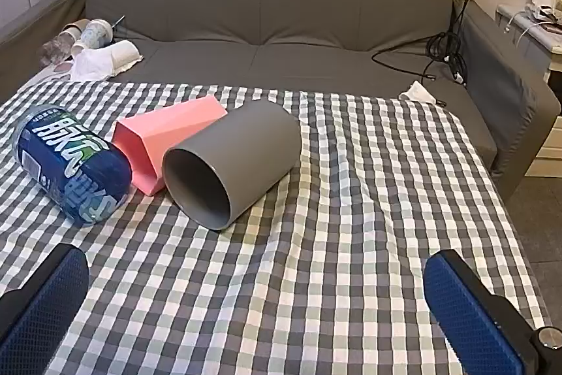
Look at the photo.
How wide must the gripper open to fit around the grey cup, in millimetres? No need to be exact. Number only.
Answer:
65
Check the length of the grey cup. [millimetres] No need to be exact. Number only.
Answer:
117
